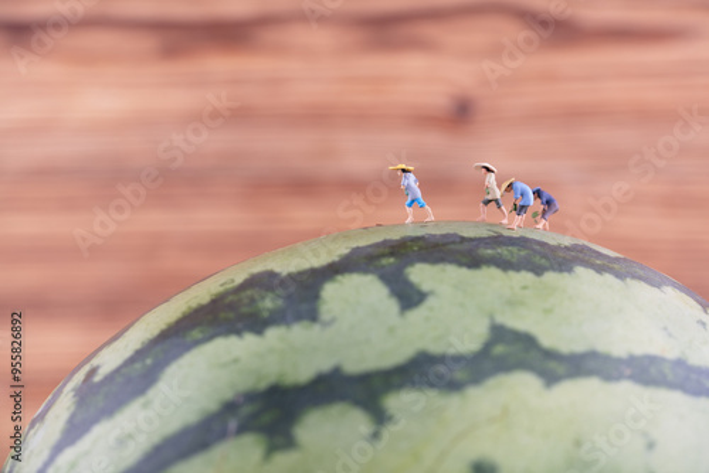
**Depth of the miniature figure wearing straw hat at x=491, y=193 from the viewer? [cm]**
29.0 centimeters.

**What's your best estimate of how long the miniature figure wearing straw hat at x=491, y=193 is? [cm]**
1.9 centimeters.

